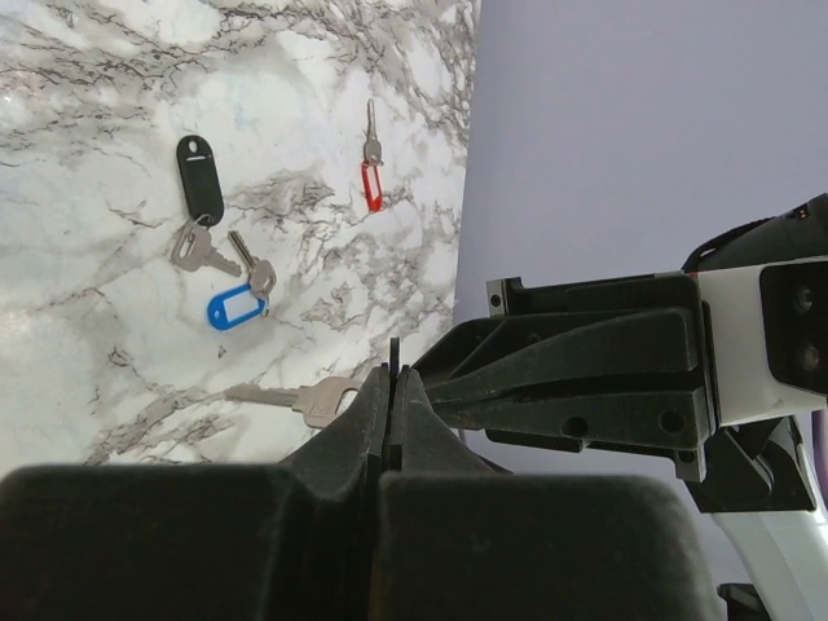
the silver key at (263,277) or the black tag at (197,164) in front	black tag
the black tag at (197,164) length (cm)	4.7
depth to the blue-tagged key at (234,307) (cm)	31.6
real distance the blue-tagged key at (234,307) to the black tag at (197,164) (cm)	8.8
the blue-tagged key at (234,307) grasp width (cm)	2.1
